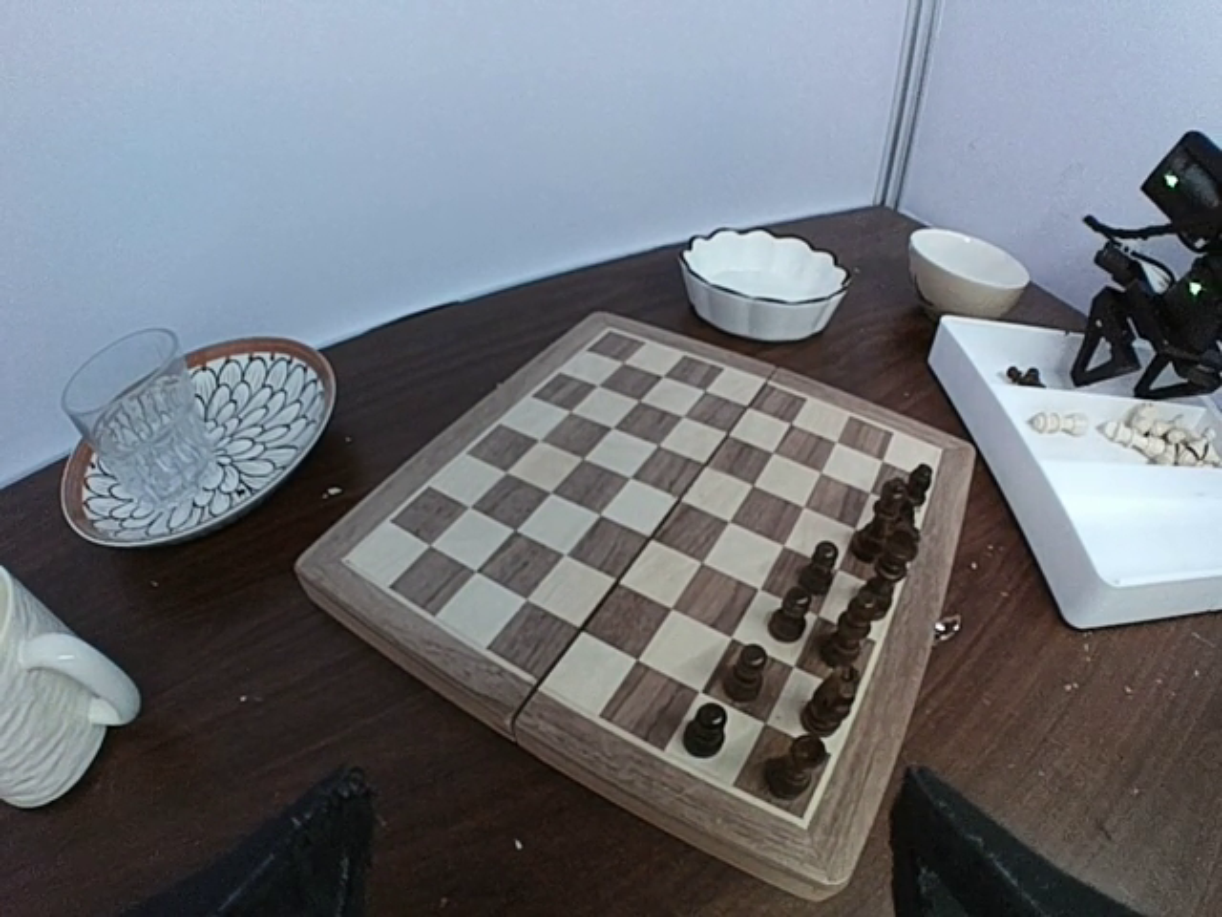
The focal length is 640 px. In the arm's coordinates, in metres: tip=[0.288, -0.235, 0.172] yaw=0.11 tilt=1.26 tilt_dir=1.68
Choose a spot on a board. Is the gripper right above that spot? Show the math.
Board: at (569, 564)
Spot straight below the gripper: below the picture
Offset right in the picture ≈ -0.029 m
Offset up in the picture ≈ 0.161 m
Picture right, in the arm's axes = (cos(yaw), sin(yaw)) = (cos(0.11), sin(0.11)) = (0.994, 0.110)
Picture up, in the arm's axes = (-sin(yaw), cos(yaw)) = (-0.110, 0.994)
Move = offset right · picture right + offset up · picture up = -0.029 · (0.994, 0.110) + 0.161 · (-0.110, 0.994) = (-0.047, 0.157) m
Target = tip + move = (0.288, -0.235) + (-0.047, 0.157) = (0.241, -0.078) m
Distance to move = √((-0.047)² + 0.157²) = 0.164 m
Lined up (within 0.02 m)? 0.164 ≥ 0.02, so no
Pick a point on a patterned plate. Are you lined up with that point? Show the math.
Patterned plate: at (264, 390)
Spot straight below the gripper: below the picture
Offset right in the picture ≈ -0.269 m
Offset up in the picture ≈ 0.313 m
Picture right, in the arm's axes = (cos(yaw), sin(yaw)) = (cos(0.11), sin(0.11)) = (0.994, 0.110)
Picture up, in the arm's axes = (-sin(yaw), cos(yaw)) = (-0.110, 0.994)
Move = offset right · picture right + offset up · picture up = -0.269 · (0.994, 0.110) + 0.313 · (-0.110, 0.994) = (-0.302, 0.282) m
Target = tip + move = (0.288, -0.235) + (-0.302, 0.282) = (-0.014, 0.047) m
Distance to move = √((-0.302)² + 0.282²) = 0.413 m
Lined up (within 0.02 m)? 0.413 ≥ 0.02, so no
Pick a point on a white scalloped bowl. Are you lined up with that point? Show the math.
White scalloped bowl: at (736, 295)
Spot straight below the gripper: below the picture
Offset right in the picture ≈ 0.074 m
Offset up in the picture ≈ 0.396 m
Picture right, in the arm's axes = (cos(yaw), sin(yaw)) = (cos(0.11), sin(0.11)) = (0.994, 0.110)
Picture up, in the arm's axes = (-sin(yaw), cos(yaw)) = (-0.110, 0.994)
Move = offset right · picture right + offset up · picture up = 0.074 · (0.994, 0.110) + 0.396 · (-0.110, 0.994) = (0.030, 0.402) m
Target = tip + move = (0.288, -0.235) + (0.030, 0.402) = (0.318, 0.167) m
Distance to move = √(0.030² + 0.402²) = 0.403 m
Lined up (within 0.02 m)? 0.403 ≥ 0.02, so no
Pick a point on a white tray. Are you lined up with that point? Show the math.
White tray: at (1121, 530)
Spot straight below the gripper: below the picture
Offset right in the picture ≈ 0.331 m
Offset up in the picture ≈ 0.204 m
Picture right, in the arm's axes = (cos(yaw), sin(yaw)) = (cos(0.11), sin(0.11)) = (0.994, 0.110)
Picture up, in the arm's axes = (-sin(yaw), cos(yaw)) = (-0.110, 0.994)
Move = offset right · picture right + offset up · picture up = 0.331 · (0.994, 0.110) + 0.204 · (-0.110, 0.994) = (0.307, 0.239) m
Target = tip + move = (0.288, -0.235) + (0.307, 0.239) = (0.595, 0.004) m
Distance to move = √(0.307² + 0.239²) = 0.389 m
Lined up (within 0.02 m)? 0.389 ≥ 0.02, so no
